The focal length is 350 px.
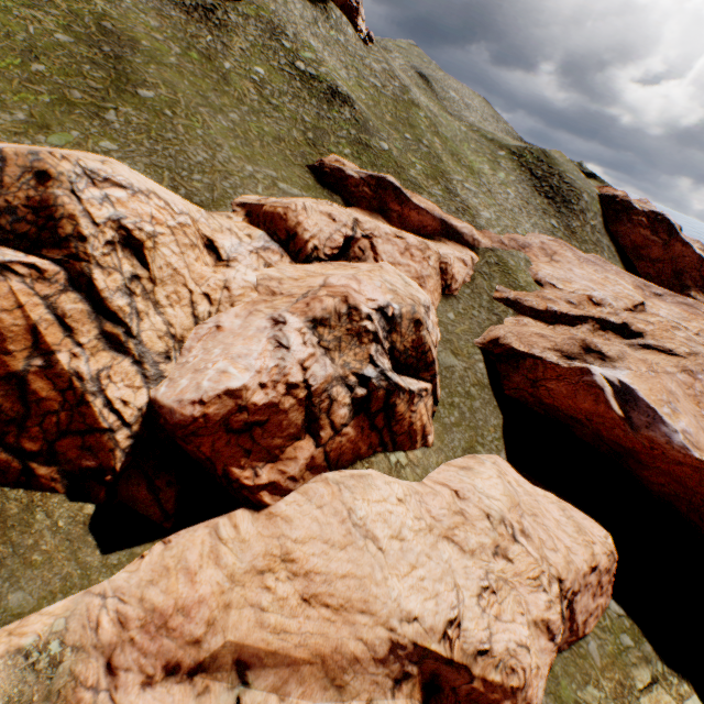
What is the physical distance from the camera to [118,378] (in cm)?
1376

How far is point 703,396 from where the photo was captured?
87.9 feet

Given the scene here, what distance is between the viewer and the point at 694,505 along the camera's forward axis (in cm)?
2409

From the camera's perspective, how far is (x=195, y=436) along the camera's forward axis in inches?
523

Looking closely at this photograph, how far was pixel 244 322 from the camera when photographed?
56.9ft

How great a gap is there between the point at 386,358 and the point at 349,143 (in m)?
29.5

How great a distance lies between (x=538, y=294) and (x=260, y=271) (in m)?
26.4

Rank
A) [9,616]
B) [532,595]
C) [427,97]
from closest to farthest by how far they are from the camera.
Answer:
[9,616] → [532,595] → [427,97]

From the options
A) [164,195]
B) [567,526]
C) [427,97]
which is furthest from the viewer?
[427,97]

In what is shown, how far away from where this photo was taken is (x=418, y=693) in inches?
493

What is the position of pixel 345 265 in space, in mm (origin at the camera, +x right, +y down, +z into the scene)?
(-402, -5734, 23375)

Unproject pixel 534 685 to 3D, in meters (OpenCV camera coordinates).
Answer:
(7.10, 13.01, 13.72)

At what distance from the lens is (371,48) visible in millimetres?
52125

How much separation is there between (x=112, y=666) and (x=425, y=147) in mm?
51008

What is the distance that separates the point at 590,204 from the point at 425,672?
210 ft

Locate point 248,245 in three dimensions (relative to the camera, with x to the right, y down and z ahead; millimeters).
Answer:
(-6414, -6550, 21719)

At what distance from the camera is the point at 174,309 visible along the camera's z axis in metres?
16.2

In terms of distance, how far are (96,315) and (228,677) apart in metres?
13.4

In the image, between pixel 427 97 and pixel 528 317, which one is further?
pixel 427 97

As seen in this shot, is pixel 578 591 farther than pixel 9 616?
Yes

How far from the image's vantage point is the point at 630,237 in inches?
2172

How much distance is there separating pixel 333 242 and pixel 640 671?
30.2 m

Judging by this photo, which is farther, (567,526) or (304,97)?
(304,97)
